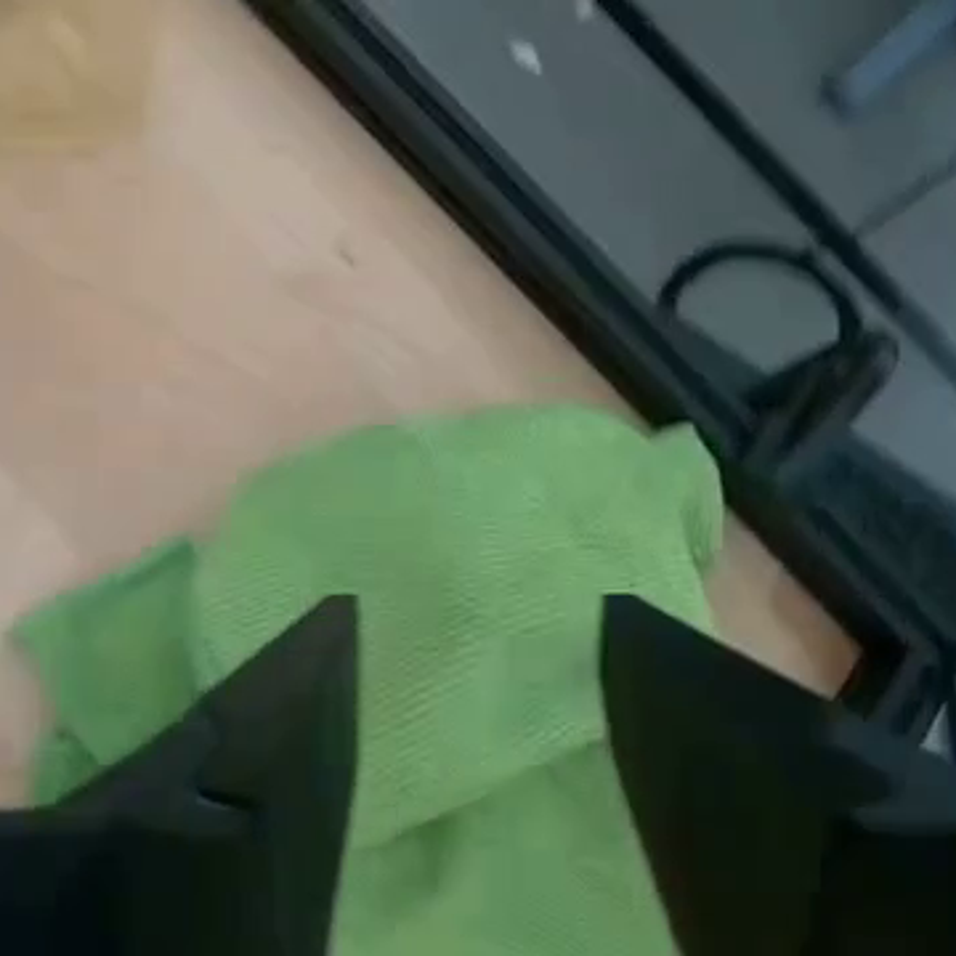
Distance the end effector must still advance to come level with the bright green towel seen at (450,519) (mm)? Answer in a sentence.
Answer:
The bright green towel seen at (450,519) lies ahead of the gripper tips, along the gripper axis, by 85 mm.
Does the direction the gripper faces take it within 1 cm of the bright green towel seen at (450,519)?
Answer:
No.
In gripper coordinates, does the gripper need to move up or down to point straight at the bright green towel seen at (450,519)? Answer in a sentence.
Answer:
In gripper coordinates, pointing straight at the bright green towel seen at (450,519) requires the gripper to move down.
